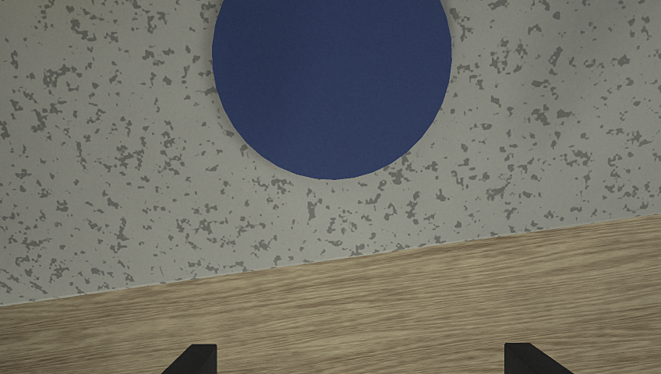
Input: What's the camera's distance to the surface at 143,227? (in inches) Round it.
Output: 8 inches
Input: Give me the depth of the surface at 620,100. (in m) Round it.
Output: 0.18 metres
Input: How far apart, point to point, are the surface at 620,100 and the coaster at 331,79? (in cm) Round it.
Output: 12 centimetres
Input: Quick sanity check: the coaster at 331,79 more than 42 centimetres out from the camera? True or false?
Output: false
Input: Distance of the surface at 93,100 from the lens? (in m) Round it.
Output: 0.18 metres
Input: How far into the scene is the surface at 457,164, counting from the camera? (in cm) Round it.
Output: 18 centimetres
